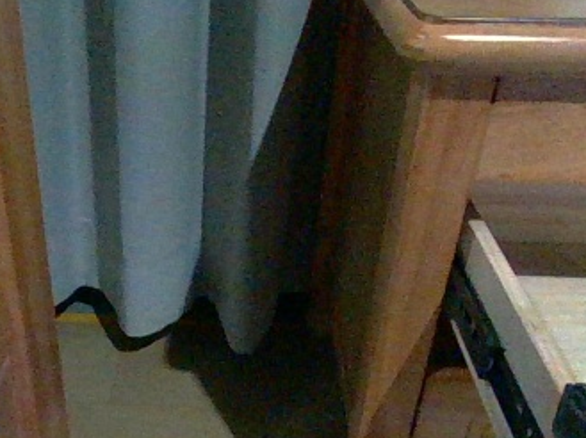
Where in the image do you see the nightstand, and how far from the camera (in centimeters)?
[423, 178], 42.2 centimeters
